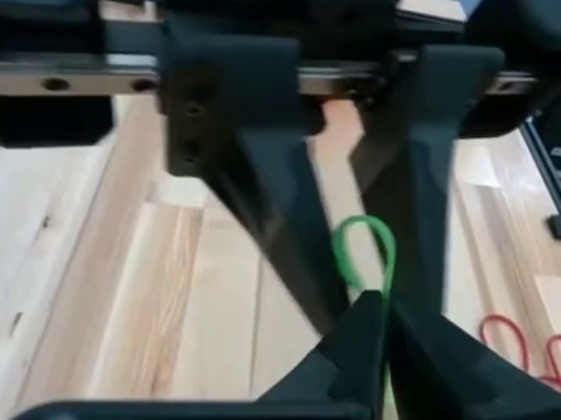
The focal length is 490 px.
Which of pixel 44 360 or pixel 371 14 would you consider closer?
pixel 371 14

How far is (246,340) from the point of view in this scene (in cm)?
30.7

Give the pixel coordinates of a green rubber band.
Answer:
[365, 250]

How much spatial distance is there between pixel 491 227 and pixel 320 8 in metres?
0.327

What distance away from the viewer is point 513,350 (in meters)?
0.321

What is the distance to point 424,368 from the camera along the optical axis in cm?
7.1

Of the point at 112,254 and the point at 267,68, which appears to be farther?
the point at 112,254

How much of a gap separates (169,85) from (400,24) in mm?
71

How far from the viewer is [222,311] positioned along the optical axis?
1.049 ft

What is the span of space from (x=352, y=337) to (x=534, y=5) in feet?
0.403

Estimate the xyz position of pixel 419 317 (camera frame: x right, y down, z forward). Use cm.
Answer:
(2.6, 2.0, 8.6)

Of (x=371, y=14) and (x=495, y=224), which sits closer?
(x=371, y=14)

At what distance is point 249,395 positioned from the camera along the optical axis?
11.16 inches

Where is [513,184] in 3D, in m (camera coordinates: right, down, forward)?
(0.226, -0.025, 0.446)

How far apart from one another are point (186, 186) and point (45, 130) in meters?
0.241

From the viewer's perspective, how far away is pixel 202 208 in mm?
379

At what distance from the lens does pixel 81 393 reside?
0.276 m

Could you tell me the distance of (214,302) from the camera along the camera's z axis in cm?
32.4
